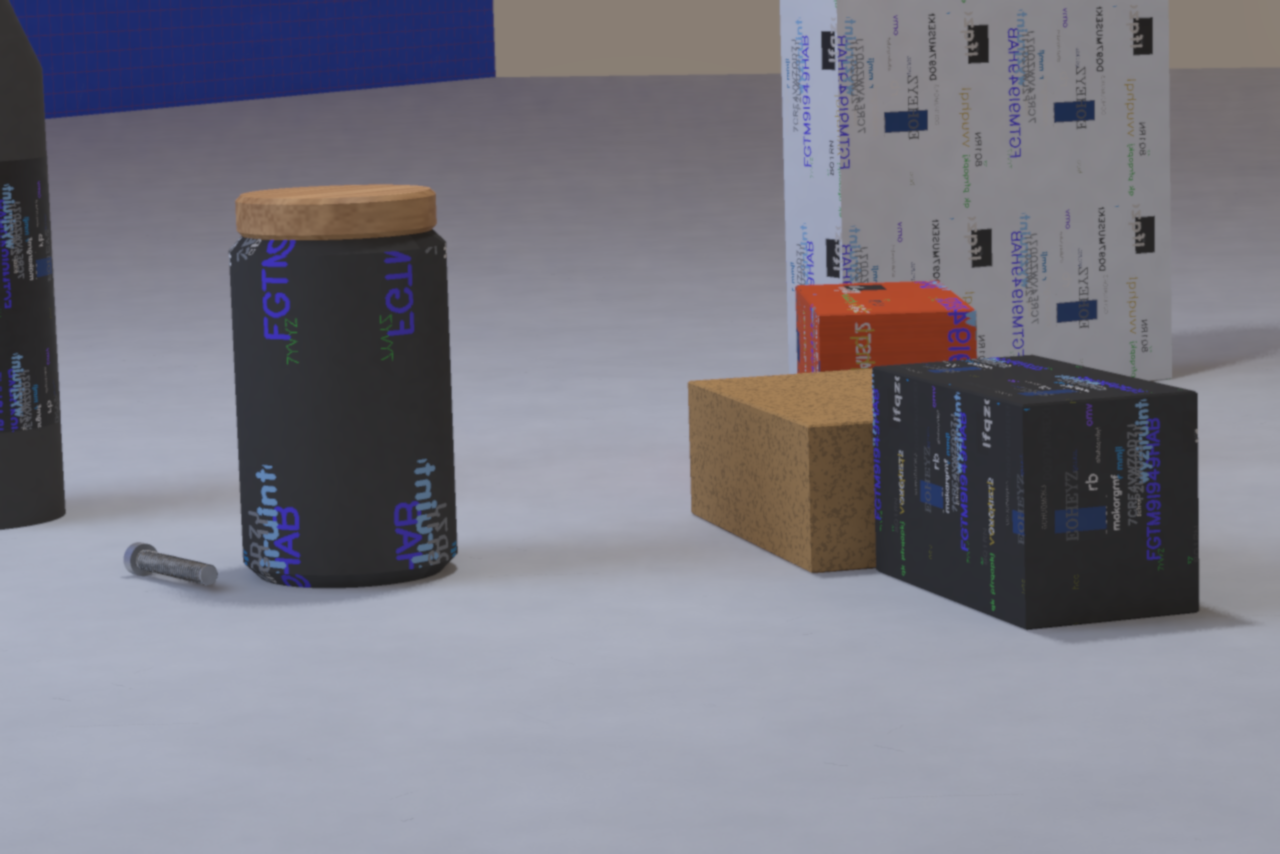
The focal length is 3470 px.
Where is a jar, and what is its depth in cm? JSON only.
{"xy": [343, 386], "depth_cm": 124.6}
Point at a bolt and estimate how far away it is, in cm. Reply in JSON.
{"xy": [167, 565], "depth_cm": 127.8}
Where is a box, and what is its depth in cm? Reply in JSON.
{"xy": [1037, 489], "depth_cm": 114.1}
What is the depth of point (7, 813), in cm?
93.9
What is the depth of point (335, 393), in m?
1.246
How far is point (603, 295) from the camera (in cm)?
231.6
